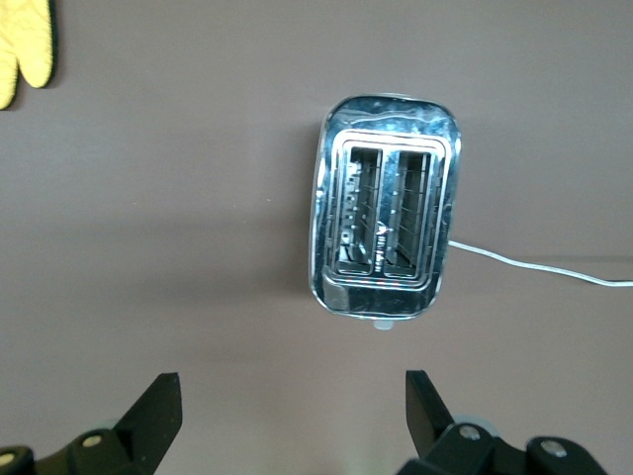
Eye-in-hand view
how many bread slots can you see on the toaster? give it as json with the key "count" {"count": 2}
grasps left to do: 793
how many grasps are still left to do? there are 793 grasps left to do.
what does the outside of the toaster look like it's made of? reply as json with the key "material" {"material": "metal"}
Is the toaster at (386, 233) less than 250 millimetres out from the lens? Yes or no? no
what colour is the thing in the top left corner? yellow
